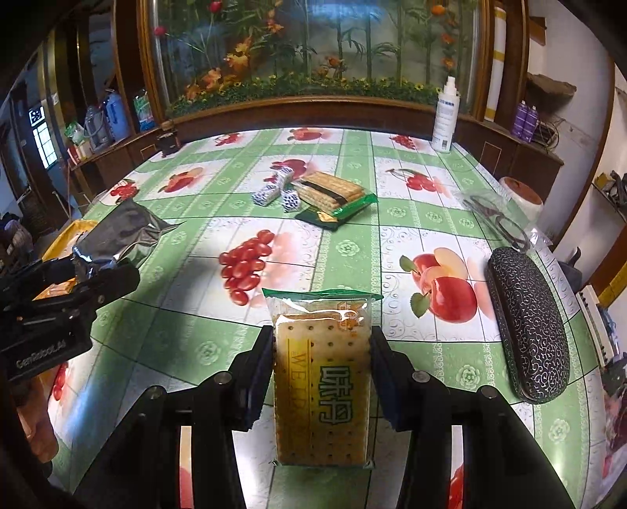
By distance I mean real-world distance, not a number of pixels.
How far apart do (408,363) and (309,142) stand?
46.2 centimetres

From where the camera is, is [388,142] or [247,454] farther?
[388,142]

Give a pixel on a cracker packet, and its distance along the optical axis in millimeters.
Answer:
[320, 376], 98 millimeters

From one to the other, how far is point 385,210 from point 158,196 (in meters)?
0.369

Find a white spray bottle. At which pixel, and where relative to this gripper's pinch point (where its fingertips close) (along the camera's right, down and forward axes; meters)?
(445, 117), offset (0.251, -0.343, 0.237)

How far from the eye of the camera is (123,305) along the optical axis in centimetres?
19.3

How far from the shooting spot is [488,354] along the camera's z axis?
0.507 ft

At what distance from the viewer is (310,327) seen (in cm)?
10.6

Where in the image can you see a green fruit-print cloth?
[353, 251]

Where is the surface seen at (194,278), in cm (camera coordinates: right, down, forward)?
(-12.3, 0.9, 21.5)

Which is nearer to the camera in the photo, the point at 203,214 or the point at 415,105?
the point at 203,214

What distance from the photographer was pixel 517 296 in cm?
14.4

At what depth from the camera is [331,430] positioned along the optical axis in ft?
0.292

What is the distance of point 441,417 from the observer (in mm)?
54

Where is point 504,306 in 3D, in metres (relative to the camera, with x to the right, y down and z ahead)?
(0.155, 0.031, 0.158)

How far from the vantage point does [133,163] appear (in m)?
1.044

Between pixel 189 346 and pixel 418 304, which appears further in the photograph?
pixel 418 304

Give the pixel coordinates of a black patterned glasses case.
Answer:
(528, 322)

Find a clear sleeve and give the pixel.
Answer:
(497,222)

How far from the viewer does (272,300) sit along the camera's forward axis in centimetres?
11.2

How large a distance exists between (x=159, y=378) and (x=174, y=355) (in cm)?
2.4

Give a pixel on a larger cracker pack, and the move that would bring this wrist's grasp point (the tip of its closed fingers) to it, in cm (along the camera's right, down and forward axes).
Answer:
[333,192], offset (1.3, -12.1, 12.3)

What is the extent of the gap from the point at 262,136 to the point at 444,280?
48.7 centimetres
